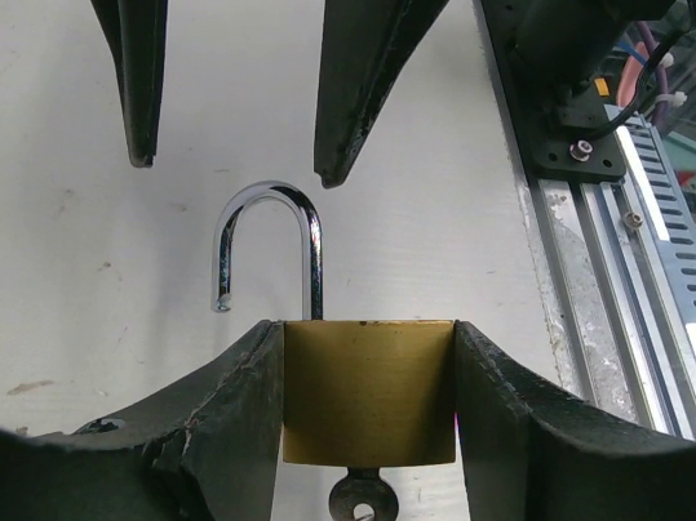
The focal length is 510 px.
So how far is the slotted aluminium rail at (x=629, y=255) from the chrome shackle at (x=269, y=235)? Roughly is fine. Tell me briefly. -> Best guess: 21 centimetres.
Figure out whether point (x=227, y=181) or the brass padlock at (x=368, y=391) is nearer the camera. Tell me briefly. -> The brass padlock at (x=368, y=391) is closest.
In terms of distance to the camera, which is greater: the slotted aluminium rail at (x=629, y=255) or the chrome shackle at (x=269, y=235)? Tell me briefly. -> The slotted aluminium rail is more distant.
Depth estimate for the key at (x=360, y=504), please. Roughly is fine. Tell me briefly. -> Close to 14 centimetres.
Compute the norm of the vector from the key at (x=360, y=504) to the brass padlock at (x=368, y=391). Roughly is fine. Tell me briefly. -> Close to 3 centimetres.
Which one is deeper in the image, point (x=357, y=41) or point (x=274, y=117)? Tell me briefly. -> Point (x=274, y=117) is farther.
